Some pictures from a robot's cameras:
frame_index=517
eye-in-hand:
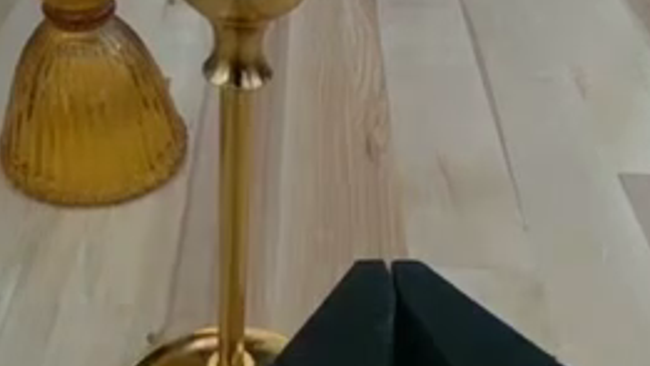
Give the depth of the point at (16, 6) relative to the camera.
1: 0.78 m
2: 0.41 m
2
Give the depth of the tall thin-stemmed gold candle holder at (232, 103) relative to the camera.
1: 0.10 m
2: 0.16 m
2
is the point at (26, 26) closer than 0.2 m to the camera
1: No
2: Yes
1
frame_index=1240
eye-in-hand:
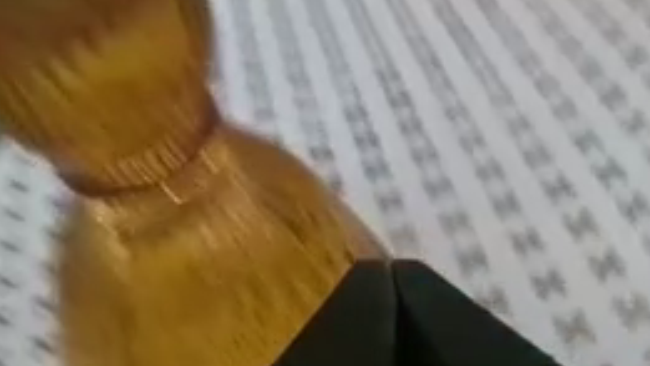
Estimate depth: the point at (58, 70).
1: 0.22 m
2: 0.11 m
2
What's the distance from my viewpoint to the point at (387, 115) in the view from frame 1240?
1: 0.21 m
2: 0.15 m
1
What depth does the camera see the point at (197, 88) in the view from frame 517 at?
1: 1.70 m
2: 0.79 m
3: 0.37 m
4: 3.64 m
3
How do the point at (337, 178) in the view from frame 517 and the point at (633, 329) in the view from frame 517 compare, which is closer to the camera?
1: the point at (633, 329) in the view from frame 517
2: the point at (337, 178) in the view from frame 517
1
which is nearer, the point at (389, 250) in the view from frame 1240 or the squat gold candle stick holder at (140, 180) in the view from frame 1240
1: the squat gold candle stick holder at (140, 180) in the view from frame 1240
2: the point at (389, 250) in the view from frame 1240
1
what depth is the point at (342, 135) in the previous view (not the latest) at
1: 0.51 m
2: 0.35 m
2
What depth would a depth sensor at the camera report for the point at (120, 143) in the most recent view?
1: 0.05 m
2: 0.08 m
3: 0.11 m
3
